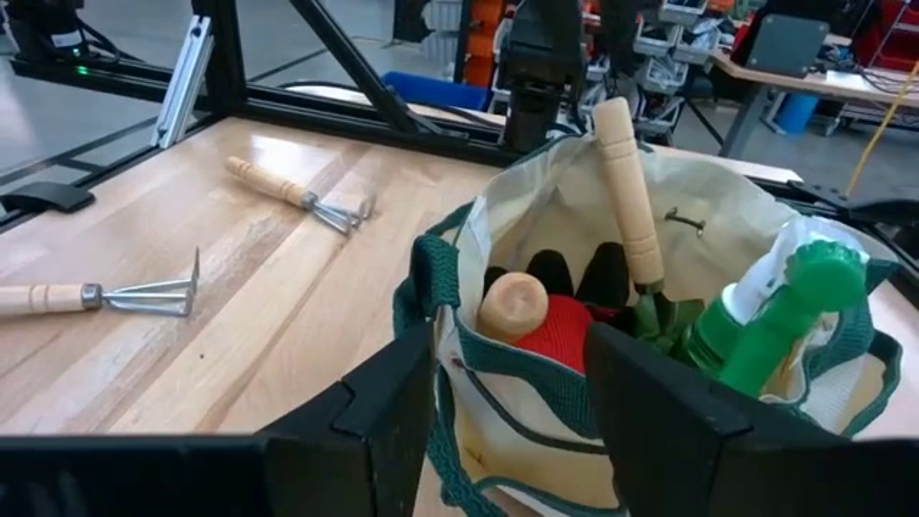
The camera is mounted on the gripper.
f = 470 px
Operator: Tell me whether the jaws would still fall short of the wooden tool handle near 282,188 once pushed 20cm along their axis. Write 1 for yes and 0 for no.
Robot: 1
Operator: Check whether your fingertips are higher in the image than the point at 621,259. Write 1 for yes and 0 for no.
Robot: 0
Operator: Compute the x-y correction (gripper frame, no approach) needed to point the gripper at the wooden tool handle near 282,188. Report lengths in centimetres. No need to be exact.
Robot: 17cm left / 3cm down
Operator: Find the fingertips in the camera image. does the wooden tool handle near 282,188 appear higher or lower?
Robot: higher
